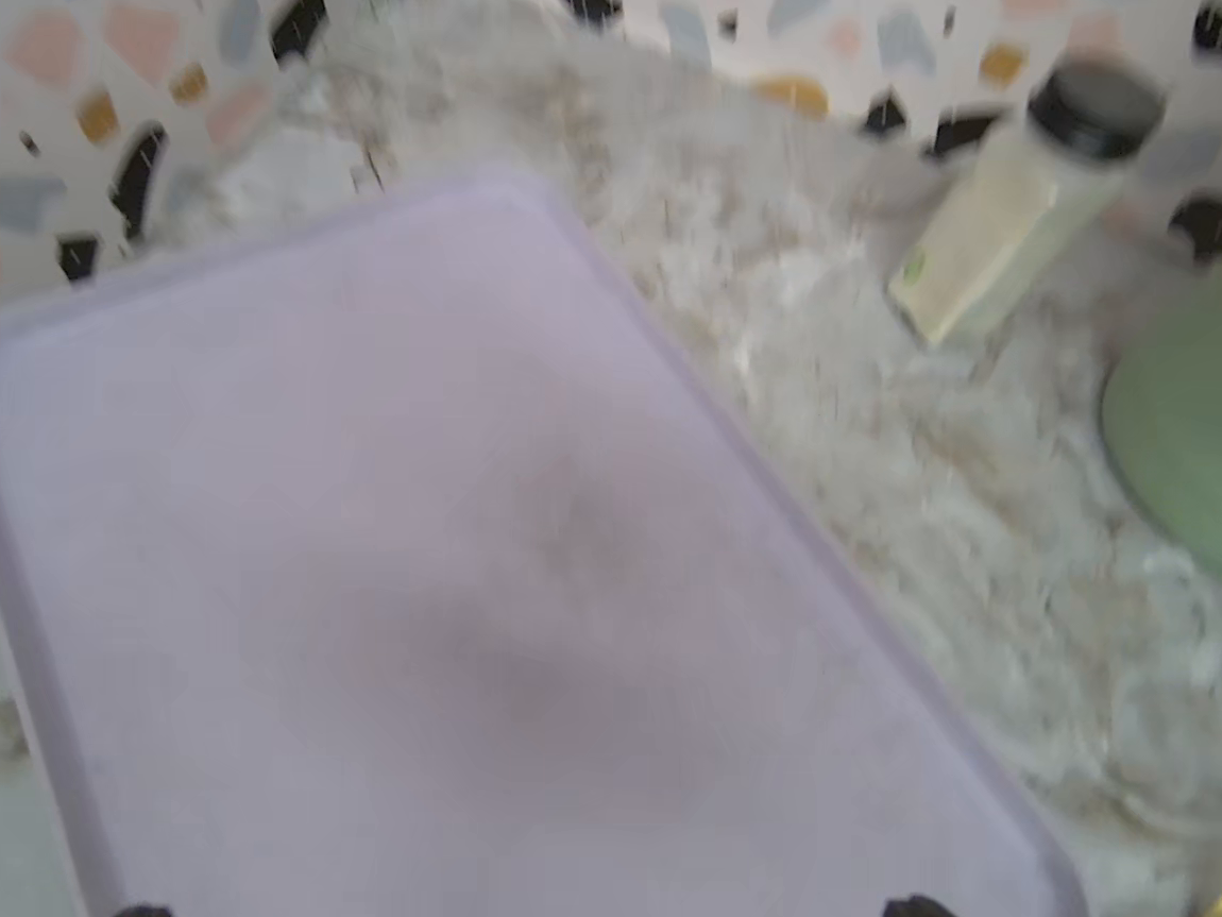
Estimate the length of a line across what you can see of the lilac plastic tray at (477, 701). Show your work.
Real size ≈ 28.7 cm
Opposite edges: (68, 847), (864, 594)
Size in pixels = √((864 − 68)² + (847 − 594)²) = 835 px
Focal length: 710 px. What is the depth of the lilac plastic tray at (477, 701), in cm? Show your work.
Distance from the camera = focal length × real size ÷ size in pixels = 710 × 28.7 ÷ 835 = 24.4 cm
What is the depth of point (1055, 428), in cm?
33.8
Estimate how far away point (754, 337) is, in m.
0.34
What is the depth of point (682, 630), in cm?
27.0
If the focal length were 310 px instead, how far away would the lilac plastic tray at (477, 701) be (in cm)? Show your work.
Distance from the camera = focal length × real size ÷ size in pixels = 310 × 28.7 ÷ 835 = 10.7 cm
